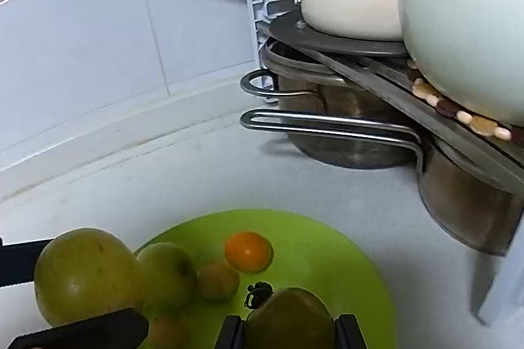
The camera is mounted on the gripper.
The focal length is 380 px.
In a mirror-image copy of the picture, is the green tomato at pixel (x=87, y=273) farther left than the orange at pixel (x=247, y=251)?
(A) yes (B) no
(B)
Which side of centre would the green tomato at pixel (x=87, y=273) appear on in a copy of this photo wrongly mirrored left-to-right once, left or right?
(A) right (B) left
(A)
